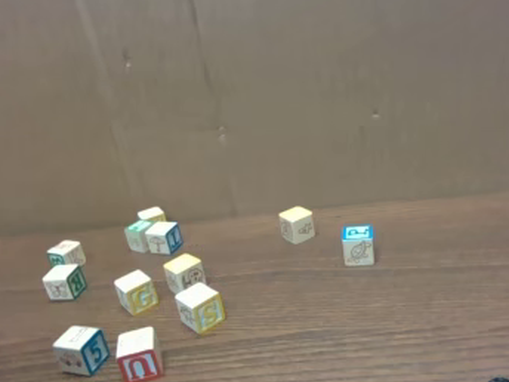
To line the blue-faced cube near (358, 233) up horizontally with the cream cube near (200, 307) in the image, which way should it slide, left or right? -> Left.
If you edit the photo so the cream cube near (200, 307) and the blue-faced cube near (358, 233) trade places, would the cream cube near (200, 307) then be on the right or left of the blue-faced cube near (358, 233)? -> Right.
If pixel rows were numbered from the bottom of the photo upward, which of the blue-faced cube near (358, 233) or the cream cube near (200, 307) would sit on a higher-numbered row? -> The blue-faced cube.
